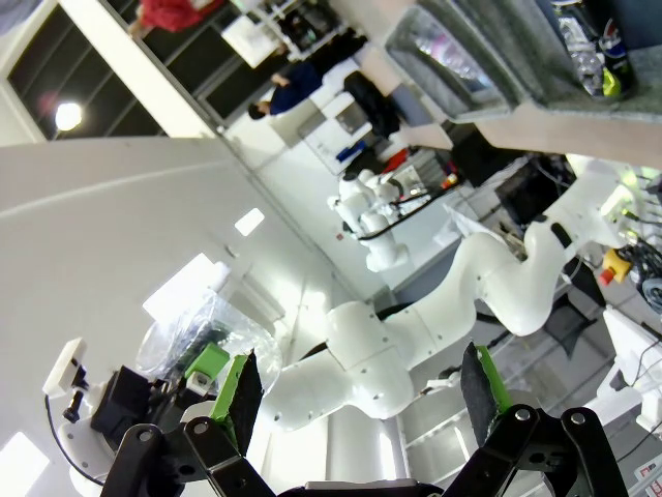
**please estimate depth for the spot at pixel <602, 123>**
Looks like 0.38 m.

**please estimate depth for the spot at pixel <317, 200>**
Looks like 5.80 m.

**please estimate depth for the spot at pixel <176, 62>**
Looks like 5.27 m.

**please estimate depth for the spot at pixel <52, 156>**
Looks like 2.00 m.

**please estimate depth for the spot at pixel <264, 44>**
Looks like 4.28 m.

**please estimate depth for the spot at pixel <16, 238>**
Looks like 1.44 m.

